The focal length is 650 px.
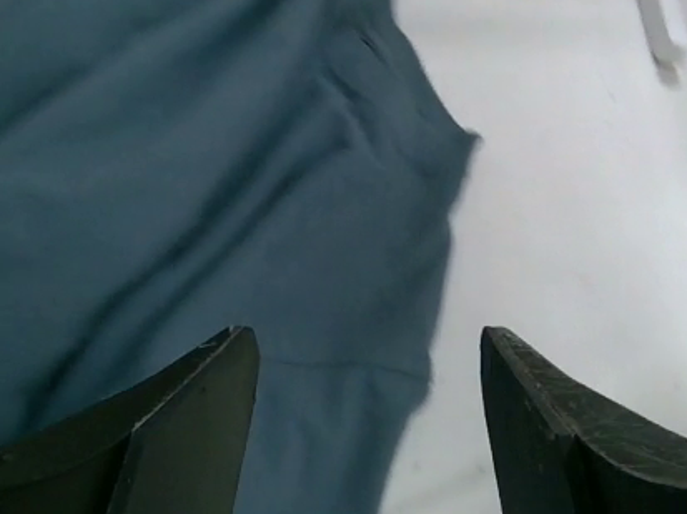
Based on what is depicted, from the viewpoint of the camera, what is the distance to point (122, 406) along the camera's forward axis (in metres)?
0.098

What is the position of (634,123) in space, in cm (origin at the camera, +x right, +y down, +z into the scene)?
(23.6, -10.8, 51.2)

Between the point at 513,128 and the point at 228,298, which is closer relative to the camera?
the point at 228,298

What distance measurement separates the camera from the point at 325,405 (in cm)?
32.4

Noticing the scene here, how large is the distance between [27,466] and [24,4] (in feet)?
0.808

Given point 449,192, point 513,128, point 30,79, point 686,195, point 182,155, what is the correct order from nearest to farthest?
point 30,79 < point 182,155 < point 449,192 < point 513,128 < point 686,195

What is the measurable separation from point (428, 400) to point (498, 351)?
9.63 inches

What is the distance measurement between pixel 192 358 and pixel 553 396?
2.55 inches

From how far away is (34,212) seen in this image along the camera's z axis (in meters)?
0.236

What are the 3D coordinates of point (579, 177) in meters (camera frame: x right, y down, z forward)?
(0.172, -0.058, 0.464)

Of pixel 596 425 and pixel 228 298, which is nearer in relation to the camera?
pixel 596 425

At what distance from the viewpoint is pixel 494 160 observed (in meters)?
0.427

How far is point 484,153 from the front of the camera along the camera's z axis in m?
0.424

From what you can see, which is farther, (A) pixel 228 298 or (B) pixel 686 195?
(B) pixel 686 195

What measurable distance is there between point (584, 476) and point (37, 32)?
267 mm

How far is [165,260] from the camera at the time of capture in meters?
0.288

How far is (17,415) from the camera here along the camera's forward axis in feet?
0.826

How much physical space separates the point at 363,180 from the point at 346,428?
13.6 cm

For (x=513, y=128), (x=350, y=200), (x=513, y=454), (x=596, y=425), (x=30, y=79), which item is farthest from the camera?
(x=513, y=128)

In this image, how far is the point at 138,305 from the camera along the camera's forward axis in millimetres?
277

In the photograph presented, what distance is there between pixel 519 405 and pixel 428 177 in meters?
0.298

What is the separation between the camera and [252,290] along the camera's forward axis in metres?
0.316

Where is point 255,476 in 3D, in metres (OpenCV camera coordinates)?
(-0.040, 0.101, 0.302)
